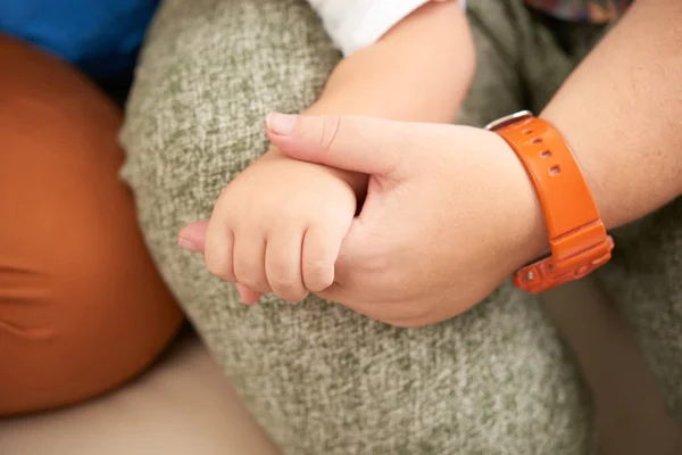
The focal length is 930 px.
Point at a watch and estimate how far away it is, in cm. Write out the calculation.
Location: (556, 204)
Edges: (526, 110), (576, 279)
Span in the image = √((576 − 526)² + (279 − 110)²) = 176 px
Physical span ≈ 7.0 cm
Distance from the camera = focal length × physical span / span in the image = 930 × 7.0 / 176 = 37.0 cm
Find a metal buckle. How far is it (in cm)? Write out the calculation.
Location: (508, 120)
Edges: (485, 129), (532, 113)
Span in the image = √((532 − 485)² + (129 − 113)²) = 50 px
Physical span ≈ 2.1 cm
Distance from the camera = focal length × physical span / span in the image = 930 × 2.1 / 50 = 39.1 cm
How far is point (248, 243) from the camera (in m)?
0.347
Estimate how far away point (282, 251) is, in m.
0.342
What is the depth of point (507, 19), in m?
0.489
